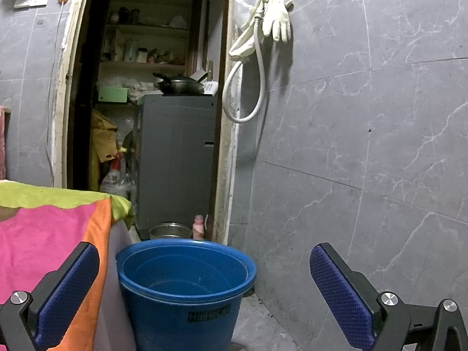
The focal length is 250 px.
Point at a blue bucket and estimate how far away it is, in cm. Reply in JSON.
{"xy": [184, 288], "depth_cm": 58.2}
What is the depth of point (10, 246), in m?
0.261
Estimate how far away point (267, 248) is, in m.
0.955
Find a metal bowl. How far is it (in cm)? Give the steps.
Pixel: (166, 229)
Edge pixels: (150, 231), (191, 230)
Size in pixels = √((191 - 150)² + (231 - 230)²) = 41 px
Actual size ≈ 22.8 cm
Distance = focal length · actual size / size in pixels = 250 · 22.8 / 41 = 139.0 cm
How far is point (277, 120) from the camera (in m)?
0.930
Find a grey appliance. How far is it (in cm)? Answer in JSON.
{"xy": [175, 127], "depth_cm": 138.3}
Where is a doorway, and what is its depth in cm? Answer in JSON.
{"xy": [157, 6], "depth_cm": 207.9}
